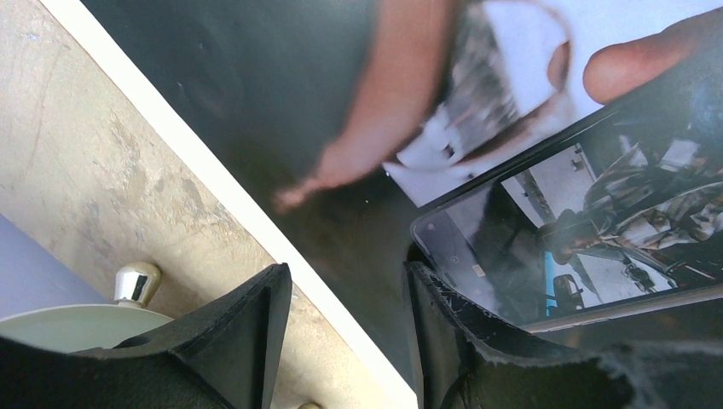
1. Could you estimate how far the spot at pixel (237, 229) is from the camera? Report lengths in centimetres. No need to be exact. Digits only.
19
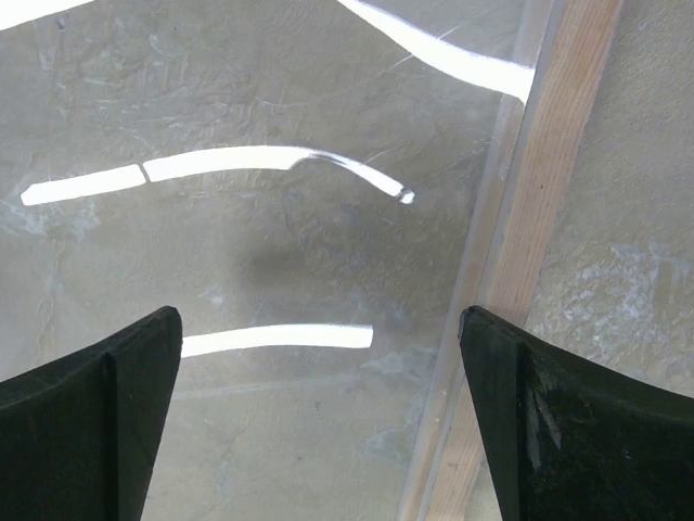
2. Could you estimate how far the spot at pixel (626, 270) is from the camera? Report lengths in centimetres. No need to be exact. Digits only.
16
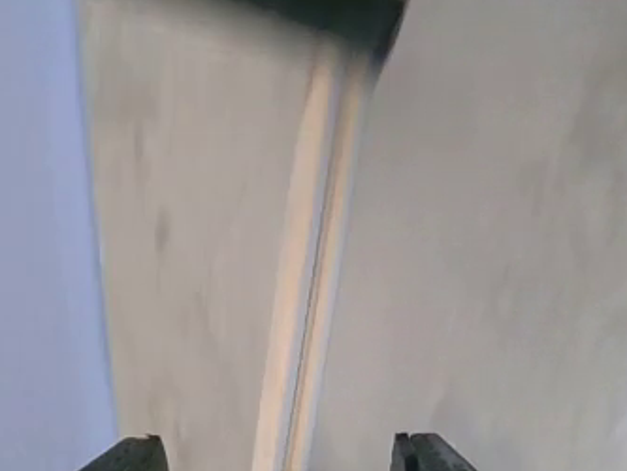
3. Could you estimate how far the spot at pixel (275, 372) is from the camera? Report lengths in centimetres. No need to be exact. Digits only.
41
